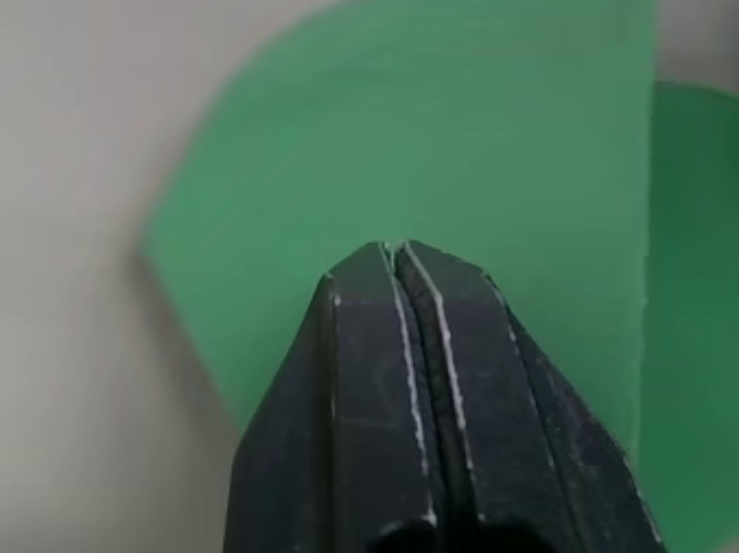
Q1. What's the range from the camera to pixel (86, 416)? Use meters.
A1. 0.125

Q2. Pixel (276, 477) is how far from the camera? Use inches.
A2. 2.5

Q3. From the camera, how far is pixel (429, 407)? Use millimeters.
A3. 67

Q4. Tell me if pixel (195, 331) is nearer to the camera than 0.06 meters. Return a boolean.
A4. False

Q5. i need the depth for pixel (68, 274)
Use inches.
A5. 5.5

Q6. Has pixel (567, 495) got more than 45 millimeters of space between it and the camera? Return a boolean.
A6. True

